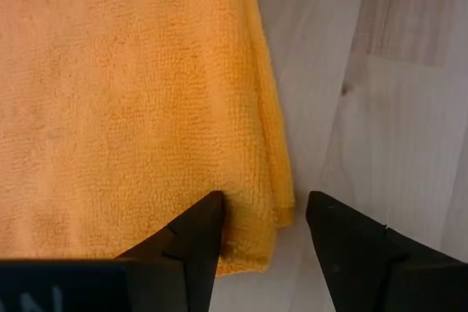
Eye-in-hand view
fingertip move to the towel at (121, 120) ... left 57 millimeters, then up 32 millimeters, then forward 12 millimeters
